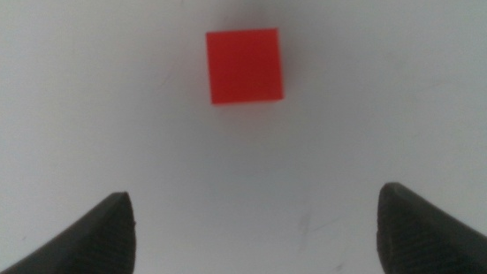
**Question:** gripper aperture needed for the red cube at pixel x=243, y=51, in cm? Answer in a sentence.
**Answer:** The red cube at pixel x=243, y=51 is approximately 4.7 cm in width.

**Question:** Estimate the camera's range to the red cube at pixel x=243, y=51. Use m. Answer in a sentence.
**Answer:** Relative to the camera, the red cube at pixel x=243, y=51 sits at a depth of 0.264 m.

